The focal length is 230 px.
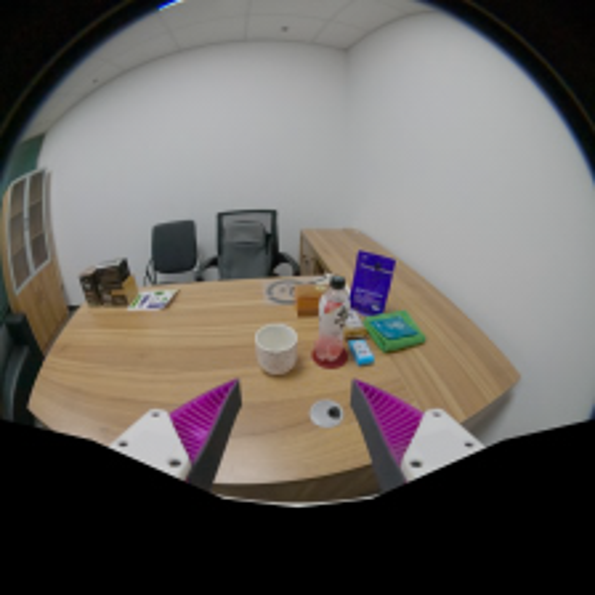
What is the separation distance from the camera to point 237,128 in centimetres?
140.6

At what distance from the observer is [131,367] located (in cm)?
46.5

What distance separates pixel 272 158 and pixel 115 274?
1.461m

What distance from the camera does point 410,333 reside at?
1.947 ft

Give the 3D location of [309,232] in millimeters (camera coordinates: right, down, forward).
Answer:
(79, -441, 1555)

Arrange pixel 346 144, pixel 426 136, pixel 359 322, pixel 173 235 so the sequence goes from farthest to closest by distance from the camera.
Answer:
pixel 346 144
pixel 173 235
pixel 426 136
pixel 359 322

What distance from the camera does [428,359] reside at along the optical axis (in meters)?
0.545

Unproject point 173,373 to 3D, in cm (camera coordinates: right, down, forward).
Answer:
(-29.8, 18.4, 48.0)

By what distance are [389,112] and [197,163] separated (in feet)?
4.700

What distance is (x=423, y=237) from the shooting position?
102.1cm

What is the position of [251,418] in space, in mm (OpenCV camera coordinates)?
(-91, 237, 402)

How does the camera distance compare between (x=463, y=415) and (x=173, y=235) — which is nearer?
(x=463, y=415)

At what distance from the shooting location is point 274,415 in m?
0.413

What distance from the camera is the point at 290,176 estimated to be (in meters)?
1.690

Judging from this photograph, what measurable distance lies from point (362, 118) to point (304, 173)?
682 mm

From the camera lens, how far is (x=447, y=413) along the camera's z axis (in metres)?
0.392

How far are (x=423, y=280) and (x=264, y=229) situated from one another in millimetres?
972

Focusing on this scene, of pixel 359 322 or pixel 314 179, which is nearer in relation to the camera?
pixel 359 322

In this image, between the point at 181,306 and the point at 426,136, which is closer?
the point at 181,306

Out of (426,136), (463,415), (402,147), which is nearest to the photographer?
(463,415)

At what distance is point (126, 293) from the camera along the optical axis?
2.204ft

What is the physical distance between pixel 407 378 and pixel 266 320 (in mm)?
428

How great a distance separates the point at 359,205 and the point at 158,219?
1641mm
